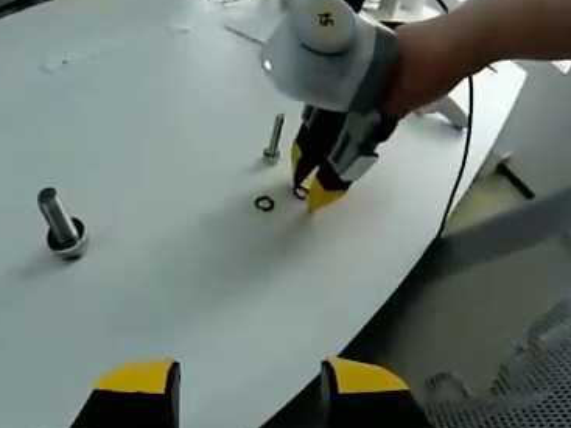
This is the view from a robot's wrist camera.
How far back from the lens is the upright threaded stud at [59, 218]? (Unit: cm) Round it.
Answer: About 21 centimetres.
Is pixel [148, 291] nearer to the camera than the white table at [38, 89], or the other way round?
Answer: I'd say pixel [148, 291].
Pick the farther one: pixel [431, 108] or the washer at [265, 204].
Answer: It's pixel [431, 108].
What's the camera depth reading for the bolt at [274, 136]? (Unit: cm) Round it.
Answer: Approximately 34 centimetres.
